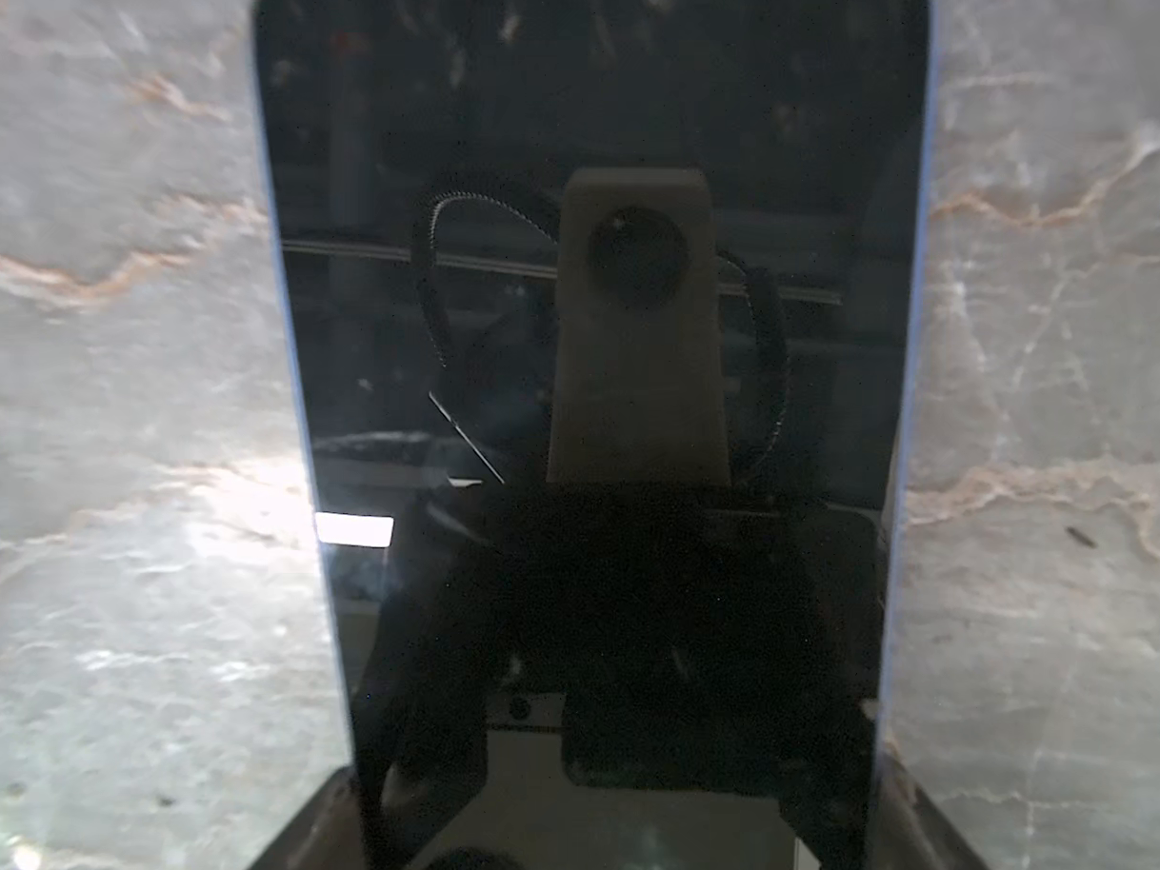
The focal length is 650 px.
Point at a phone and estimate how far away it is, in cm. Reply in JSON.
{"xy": [597, 115], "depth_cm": 7.8}
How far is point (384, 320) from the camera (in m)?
0.085
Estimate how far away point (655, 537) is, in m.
0.087
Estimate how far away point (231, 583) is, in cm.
9.6
